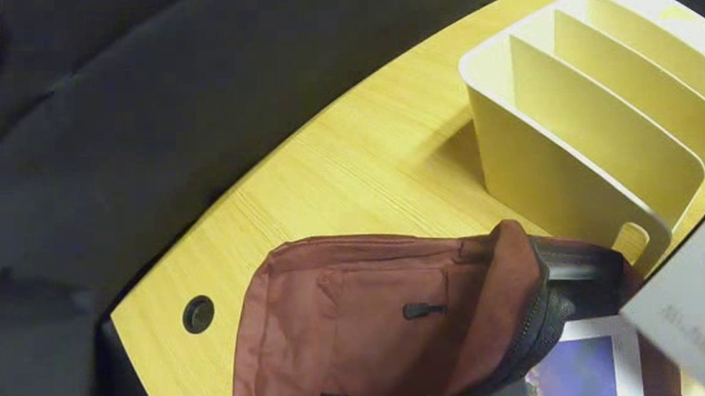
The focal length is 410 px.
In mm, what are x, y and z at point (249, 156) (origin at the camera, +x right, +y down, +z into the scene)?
(-148, -70, 566)

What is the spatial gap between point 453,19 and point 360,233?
495mm

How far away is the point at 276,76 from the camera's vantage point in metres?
0.504

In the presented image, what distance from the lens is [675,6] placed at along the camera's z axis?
0.350 metres

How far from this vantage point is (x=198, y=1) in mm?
353

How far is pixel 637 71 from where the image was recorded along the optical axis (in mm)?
337

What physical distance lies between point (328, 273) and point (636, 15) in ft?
1.634

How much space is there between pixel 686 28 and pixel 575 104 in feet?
0.783

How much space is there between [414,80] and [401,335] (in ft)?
1.476

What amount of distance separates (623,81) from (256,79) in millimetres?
431

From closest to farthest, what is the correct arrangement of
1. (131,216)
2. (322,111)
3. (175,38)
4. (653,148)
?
(653,148) → (175,38) → (131,216) → (322,111)

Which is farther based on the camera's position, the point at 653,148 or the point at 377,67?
the point at 377,67

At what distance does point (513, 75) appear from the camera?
389mm

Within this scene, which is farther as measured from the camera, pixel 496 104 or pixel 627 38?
pixel 627 38

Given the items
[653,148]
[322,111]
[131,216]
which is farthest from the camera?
[322,111]

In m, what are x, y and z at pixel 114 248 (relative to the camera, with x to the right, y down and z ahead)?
(-0.318, 0.060, 0.466)

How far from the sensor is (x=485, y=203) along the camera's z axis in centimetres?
46.0

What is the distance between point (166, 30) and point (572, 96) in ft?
1.356

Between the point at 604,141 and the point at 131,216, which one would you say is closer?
the point at 604,141

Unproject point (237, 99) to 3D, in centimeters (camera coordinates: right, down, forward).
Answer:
(-14.8, -14.2, 48.4)

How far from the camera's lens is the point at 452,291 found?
0.353 meters

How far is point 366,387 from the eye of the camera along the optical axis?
1.078ft

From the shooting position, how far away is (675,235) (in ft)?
1.133
